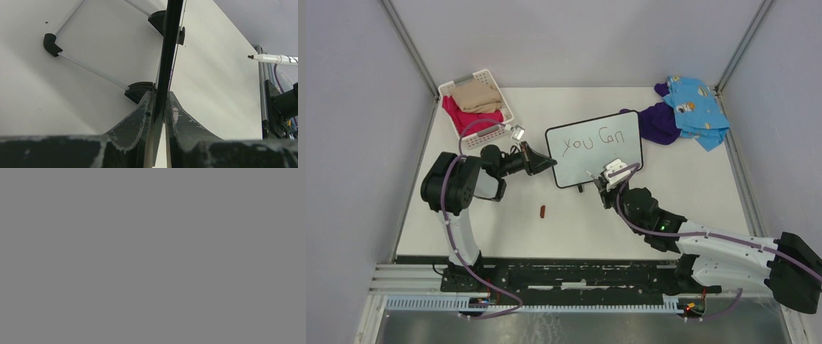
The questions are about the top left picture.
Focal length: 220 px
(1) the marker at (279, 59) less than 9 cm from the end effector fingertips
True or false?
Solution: false
